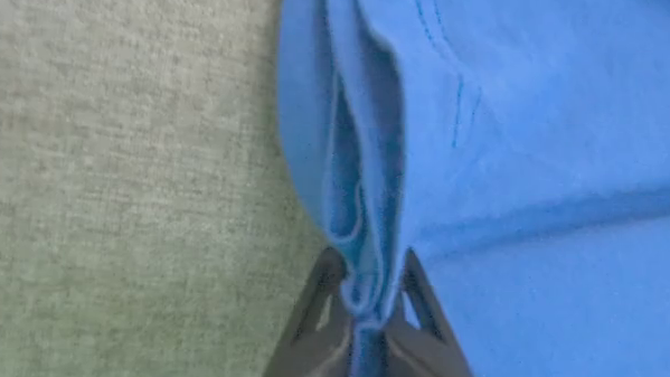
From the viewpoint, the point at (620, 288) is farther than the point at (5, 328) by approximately 0.070 meters.
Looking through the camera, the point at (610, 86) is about 0.165 meters away.
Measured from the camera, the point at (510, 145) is 0.145 meters away.
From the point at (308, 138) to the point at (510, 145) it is 0.061 meters.
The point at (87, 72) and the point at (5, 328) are 0.050 meters apart.
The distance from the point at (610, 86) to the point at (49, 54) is 0.148 meters.
